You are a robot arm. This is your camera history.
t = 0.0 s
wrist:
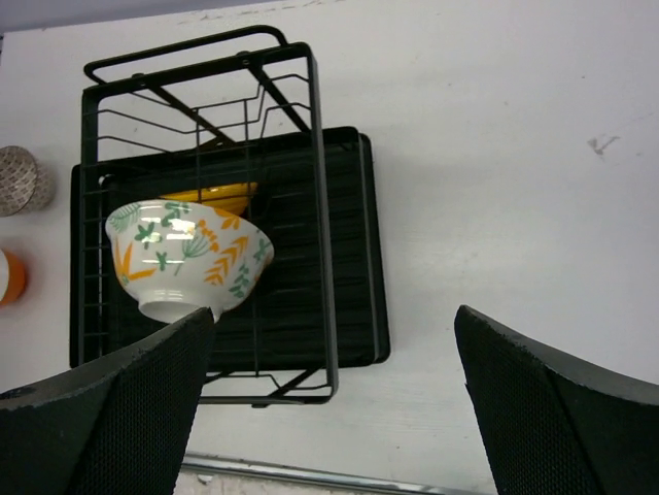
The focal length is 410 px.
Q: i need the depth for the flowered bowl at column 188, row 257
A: about 25.3cm
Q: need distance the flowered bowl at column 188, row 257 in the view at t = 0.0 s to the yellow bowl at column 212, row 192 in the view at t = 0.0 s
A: about 27.6cm
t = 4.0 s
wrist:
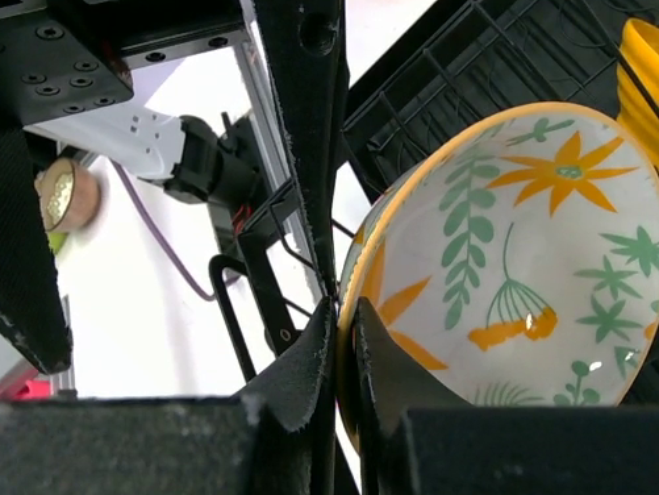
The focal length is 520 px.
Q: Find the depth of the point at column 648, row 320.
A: about 17.3cm
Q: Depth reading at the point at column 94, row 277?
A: about 88.6cm
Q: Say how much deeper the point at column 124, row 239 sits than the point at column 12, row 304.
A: about 70.2cm
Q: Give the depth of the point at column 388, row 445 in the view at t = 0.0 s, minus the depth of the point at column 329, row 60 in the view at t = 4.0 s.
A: 41.2cm
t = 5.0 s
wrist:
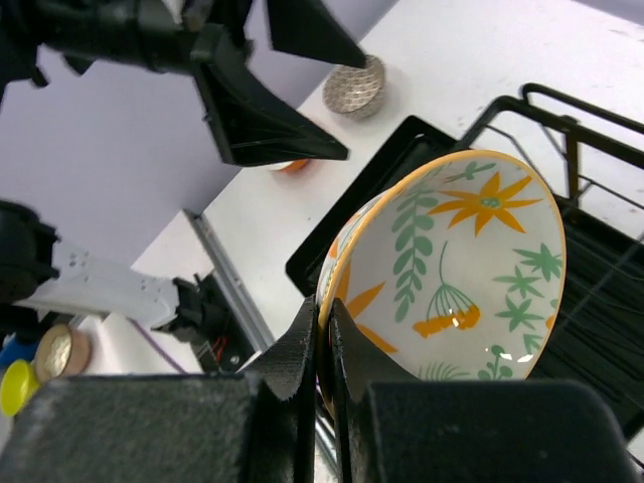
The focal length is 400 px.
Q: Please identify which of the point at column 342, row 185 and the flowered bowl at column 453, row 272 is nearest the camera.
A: the flowered bowl at column 453, row 272
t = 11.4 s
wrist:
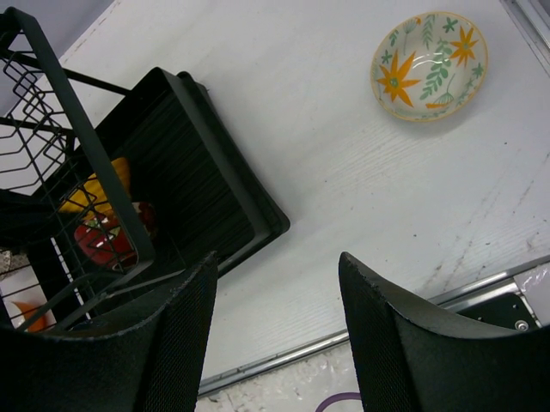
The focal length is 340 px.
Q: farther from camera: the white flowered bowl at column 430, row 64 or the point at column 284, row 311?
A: the point at column 284, row 311
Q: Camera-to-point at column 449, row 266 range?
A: about 41.7cm
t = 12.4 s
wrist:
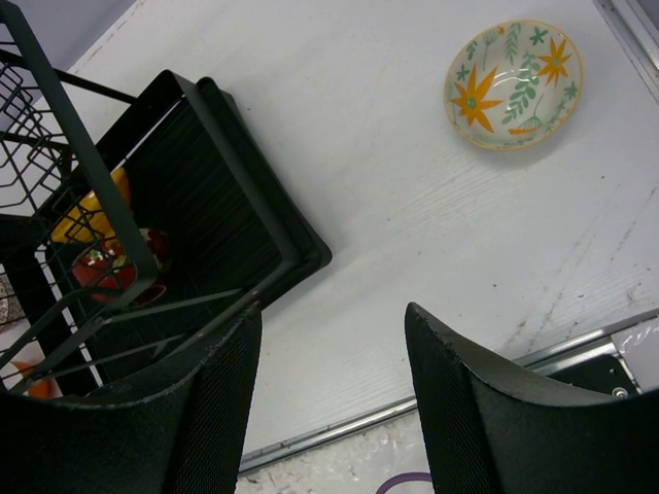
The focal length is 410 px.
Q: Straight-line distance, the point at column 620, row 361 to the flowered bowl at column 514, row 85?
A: about 29.5cm
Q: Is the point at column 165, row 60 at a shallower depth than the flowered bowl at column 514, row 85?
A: nope
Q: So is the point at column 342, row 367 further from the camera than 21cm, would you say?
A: yep
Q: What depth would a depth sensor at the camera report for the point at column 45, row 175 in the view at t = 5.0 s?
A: about 67.7cm
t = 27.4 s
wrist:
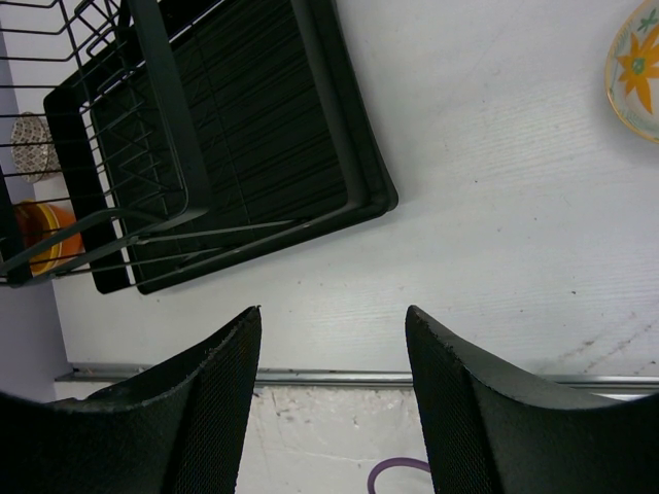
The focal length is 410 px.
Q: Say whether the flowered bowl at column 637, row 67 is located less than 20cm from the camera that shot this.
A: nope
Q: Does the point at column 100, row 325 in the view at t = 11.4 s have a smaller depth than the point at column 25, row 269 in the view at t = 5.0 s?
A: yep
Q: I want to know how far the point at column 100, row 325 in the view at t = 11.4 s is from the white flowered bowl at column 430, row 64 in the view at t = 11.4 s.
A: about 45.2cm
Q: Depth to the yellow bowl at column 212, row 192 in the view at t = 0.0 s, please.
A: about 51.0cm
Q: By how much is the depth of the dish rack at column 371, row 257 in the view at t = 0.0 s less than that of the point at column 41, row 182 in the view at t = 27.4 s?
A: 24.4cm
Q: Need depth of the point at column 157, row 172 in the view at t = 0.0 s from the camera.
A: about 60.6cm
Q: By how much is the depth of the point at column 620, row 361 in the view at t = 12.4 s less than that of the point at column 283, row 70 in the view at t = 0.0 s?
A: 22.9cm
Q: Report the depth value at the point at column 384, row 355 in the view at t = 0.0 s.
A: about 50.5cm
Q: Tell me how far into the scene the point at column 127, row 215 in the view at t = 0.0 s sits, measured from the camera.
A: about 26.3cm
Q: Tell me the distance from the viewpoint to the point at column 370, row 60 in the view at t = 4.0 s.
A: about 59.3cm
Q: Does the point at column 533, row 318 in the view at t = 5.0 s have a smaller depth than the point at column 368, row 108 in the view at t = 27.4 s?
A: yep
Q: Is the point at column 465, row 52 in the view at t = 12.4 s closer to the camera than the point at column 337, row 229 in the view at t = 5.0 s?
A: yep
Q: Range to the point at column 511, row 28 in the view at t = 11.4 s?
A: about 38.5cm
